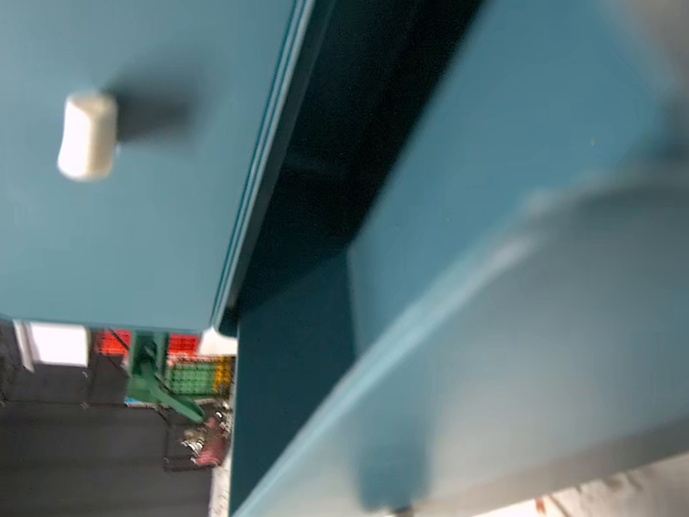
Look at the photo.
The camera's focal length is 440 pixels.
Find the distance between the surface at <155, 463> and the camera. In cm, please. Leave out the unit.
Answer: 68.1
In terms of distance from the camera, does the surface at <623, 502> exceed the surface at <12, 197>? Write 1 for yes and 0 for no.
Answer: 0
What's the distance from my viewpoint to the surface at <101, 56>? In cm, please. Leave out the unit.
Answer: 10.3
